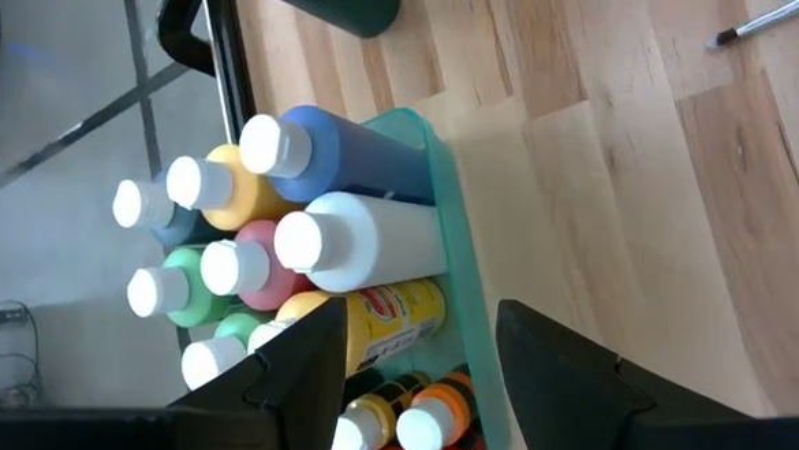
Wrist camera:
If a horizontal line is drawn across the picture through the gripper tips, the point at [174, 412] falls below it.
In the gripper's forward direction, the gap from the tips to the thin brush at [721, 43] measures 18.0cm.
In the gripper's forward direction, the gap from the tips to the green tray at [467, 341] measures 13.6cm.
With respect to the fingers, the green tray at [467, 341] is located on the right.
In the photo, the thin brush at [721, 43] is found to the right of the gripper.
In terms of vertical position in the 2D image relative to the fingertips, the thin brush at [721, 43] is further up.
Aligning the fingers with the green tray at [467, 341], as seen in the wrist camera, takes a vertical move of 8.8cm down.
